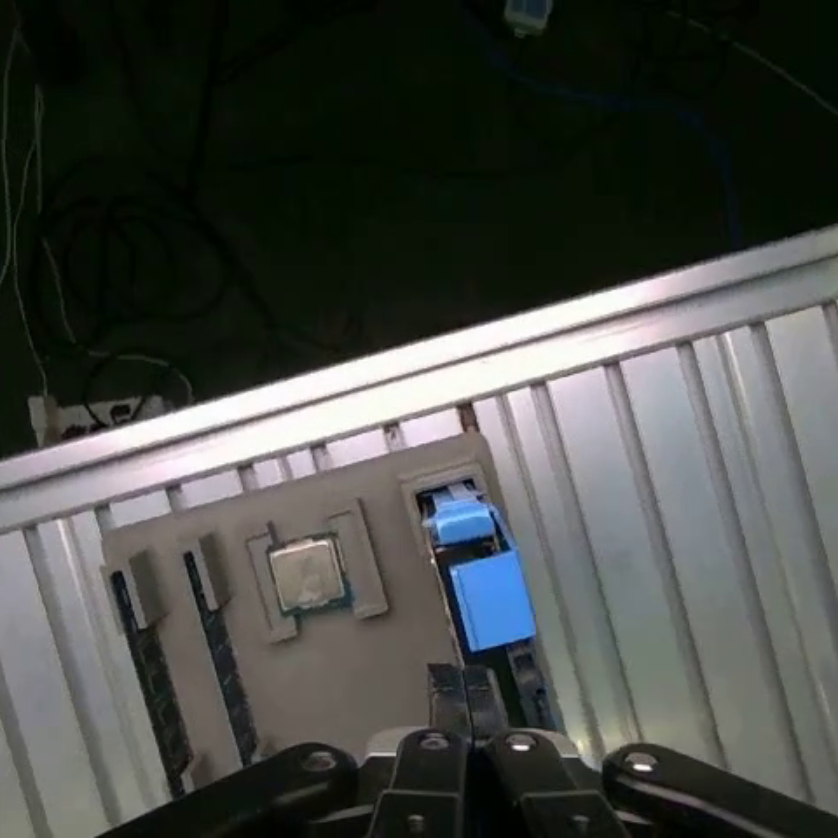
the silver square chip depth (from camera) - 34.4 centimetres
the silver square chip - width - 3.3 centimetres
